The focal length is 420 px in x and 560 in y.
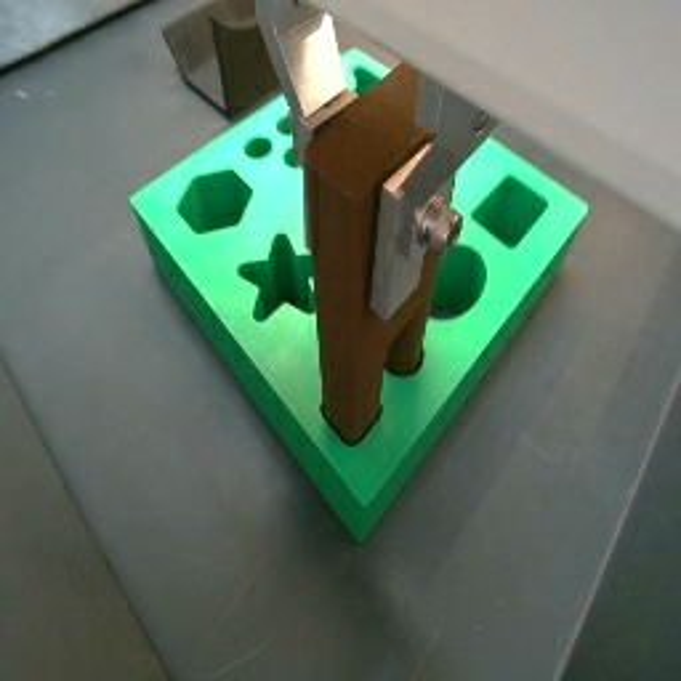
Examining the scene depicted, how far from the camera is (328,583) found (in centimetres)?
22.8

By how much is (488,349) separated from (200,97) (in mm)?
360

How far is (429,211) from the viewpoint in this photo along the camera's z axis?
0.115m

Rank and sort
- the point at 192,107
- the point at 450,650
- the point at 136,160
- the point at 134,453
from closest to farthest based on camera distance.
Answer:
the point at 450,650
the point at 134,453
the point at 136,160
the point at 192,107

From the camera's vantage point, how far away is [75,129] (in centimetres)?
41.2

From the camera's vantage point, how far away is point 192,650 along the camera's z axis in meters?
0.213

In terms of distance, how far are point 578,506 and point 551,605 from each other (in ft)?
0.163

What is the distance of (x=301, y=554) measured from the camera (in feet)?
0.771

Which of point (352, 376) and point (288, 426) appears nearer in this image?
point (352, 376)

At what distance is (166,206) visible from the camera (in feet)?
0.945

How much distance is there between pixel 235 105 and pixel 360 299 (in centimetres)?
33.8

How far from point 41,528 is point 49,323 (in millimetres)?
136

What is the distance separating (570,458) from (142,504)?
0.264m

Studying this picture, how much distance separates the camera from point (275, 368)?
0.230 metres

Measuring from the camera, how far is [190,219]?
0.310 meters

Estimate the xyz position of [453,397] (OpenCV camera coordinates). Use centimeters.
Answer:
(6.8, 2.3, 23.4)

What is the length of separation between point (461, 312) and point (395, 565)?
0.147 meters

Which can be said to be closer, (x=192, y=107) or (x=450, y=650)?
(x=450, y=650)

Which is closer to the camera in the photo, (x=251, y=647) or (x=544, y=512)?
(x=251, y=647)

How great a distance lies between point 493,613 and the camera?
221 mm

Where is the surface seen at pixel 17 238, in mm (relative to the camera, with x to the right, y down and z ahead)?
(-263, -66, 344)

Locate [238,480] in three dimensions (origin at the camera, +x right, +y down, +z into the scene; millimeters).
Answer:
(-58, 63, 254)

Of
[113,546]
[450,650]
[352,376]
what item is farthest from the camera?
[113,546]
